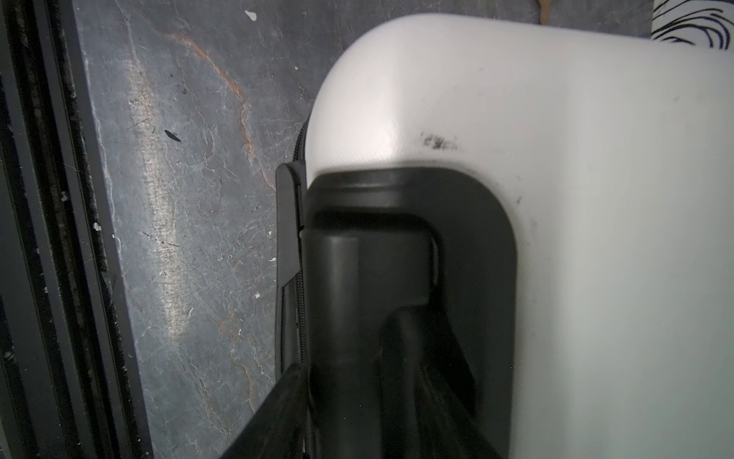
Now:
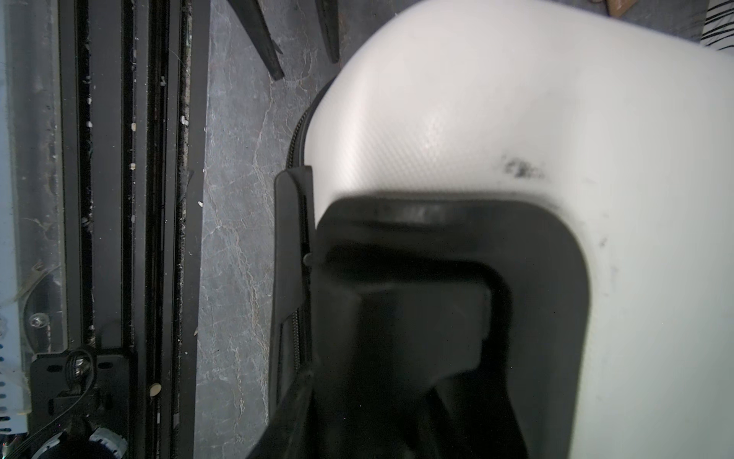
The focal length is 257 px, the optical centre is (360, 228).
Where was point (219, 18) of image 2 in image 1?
[104, 124]
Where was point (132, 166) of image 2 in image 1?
[46, 290]
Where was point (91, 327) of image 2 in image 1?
[37, 455]
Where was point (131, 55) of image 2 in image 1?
[22, 183]
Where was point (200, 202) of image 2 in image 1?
[126, 306]
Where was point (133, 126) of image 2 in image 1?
[38, 251]
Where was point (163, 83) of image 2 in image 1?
[64, 198]
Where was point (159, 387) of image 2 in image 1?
out of view
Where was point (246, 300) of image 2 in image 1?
[195, 392]
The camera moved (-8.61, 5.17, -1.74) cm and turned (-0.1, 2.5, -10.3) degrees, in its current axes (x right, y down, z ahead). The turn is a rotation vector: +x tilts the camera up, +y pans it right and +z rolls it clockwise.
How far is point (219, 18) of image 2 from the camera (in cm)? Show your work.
Same point in image 1: (104, 124)
Lens distortion: small, but non-square pixels can throw off triangulation
Depth ≈ 23.0 cm
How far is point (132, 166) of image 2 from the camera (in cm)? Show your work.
Same point in image 1: (46, 290)
Lens distortion: small
With the camera's turn undone = (46, 290) rotated by (0.1, -2.5, 10.3) degrees = (10, 232)
Shift in x = 10 - 132 = -122 px
Pixels from centre = 10 - 360 = -350 px
Depth = (focal length * move right - pixels from centre * move ahead) / shift = (257 * (-8.61) - (-350) * (-1.74)) / (-122) = (-2212.77 - 609) / (-122) = -2821.77 / (-122) = 23.1 cm
